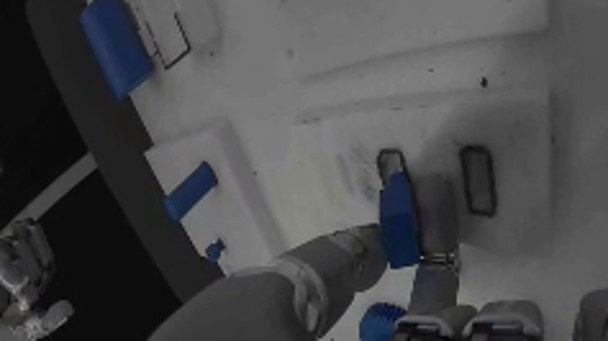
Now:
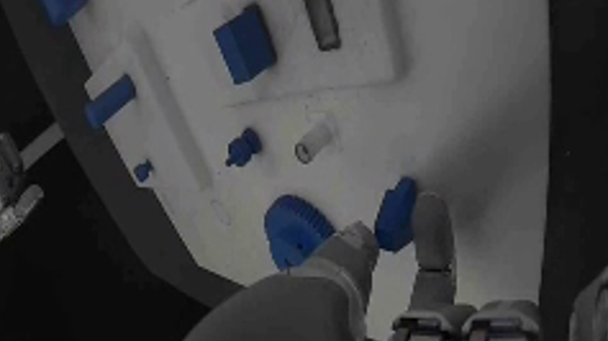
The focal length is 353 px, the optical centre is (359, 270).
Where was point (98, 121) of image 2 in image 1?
[175, 216]
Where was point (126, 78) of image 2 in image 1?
[206, 166]
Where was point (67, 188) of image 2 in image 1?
[101, 221]
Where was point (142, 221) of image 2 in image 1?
[193, 277]
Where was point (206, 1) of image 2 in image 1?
[331, 128]
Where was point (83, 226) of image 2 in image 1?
[116, 259]
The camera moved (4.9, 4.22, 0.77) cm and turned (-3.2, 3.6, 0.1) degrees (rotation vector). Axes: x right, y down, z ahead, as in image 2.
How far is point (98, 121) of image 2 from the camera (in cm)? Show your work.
Same point in image 1: (175, 216)
Lens distortion: too large to triangulate
Estimated depth ≈ 19.6 cm
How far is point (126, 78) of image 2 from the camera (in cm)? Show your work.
Same point in image 1: (206, 166)
Lens distortion: too large to triangulate
Estimated depth ≈ 20.5 cm
